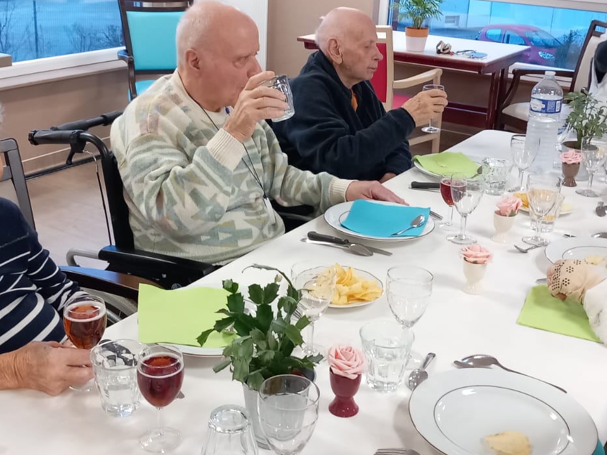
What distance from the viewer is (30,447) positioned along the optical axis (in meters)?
1.08

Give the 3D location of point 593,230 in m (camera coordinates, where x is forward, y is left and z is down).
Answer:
(2.04, -0.76, 0.01)

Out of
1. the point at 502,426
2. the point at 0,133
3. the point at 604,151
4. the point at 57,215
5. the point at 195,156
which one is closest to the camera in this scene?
the point at 502,426

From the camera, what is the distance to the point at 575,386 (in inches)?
51.8

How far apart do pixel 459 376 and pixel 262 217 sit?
3.20 ft

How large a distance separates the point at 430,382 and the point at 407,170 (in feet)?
4.81

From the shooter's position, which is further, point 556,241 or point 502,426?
point 556,241

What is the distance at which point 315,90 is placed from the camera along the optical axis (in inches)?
102

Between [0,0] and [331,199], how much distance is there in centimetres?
317

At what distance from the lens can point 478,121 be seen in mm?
5613

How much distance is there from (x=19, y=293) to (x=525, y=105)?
3918mm

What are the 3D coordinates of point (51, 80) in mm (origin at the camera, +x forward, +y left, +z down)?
(4645, 1535, -897)

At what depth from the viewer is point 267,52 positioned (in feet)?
20.7

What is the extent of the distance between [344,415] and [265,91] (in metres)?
0.87

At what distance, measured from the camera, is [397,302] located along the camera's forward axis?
1.38 m

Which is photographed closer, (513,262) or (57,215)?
(513,262)

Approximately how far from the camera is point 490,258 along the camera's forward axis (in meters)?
1.65

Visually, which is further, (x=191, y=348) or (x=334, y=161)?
(x=334, y=161)

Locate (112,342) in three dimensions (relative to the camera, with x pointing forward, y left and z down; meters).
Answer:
(1.19, 0.29, 0.18)

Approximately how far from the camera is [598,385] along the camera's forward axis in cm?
132

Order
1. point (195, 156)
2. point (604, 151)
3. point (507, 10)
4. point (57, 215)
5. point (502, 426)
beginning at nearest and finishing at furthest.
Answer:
point (502, 426) → point (195, 156) → point (604, 151) → point (57, 215) → point (507, 10)

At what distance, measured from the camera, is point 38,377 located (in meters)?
1.19

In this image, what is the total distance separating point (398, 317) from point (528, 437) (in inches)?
12.9
